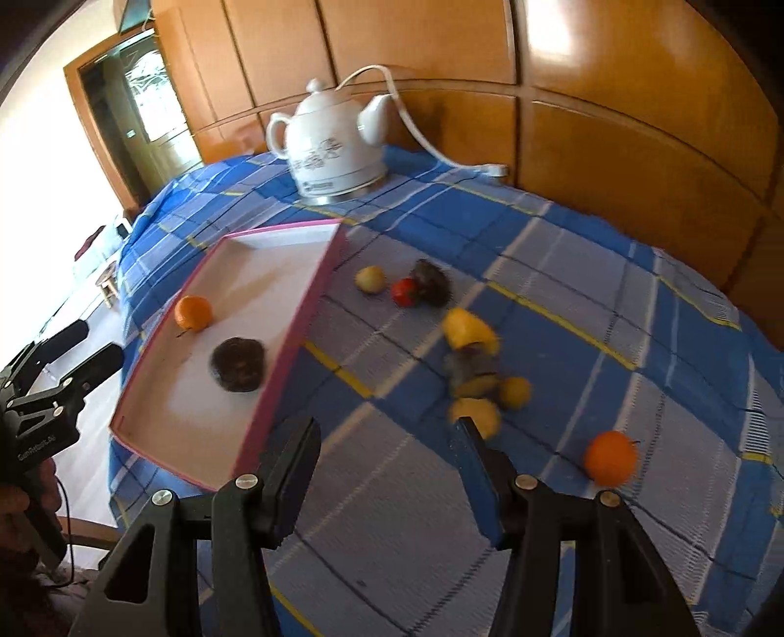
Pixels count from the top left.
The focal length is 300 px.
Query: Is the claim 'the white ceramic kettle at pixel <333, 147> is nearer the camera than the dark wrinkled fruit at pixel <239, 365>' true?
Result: No
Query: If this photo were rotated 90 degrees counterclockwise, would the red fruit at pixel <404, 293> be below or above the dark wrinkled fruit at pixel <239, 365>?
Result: Above
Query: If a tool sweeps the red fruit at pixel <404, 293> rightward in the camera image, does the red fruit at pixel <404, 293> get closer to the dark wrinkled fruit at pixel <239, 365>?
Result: No
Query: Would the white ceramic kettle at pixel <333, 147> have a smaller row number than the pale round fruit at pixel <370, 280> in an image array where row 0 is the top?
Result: Yes
